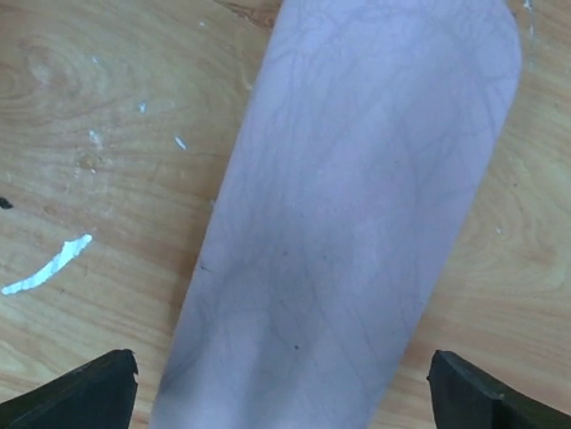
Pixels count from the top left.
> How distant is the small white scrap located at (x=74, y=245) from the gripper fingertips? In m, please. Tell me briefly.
Distance is 0.074 m.
